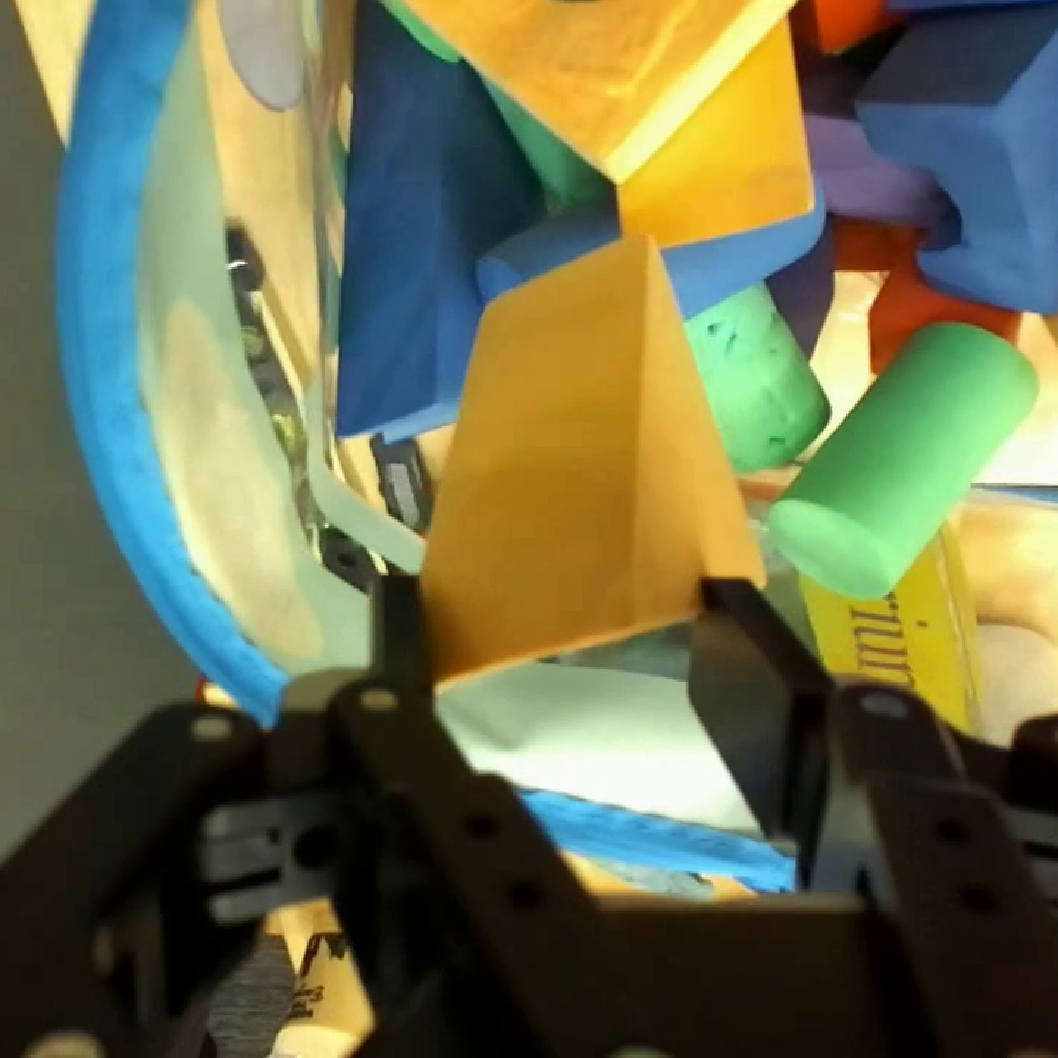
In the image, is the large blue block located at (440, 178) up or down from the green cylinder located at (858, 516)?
up
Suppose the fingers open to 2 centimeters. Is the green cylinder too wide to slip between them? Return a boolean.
true
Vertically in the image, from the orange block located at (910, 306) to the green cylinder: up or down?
down
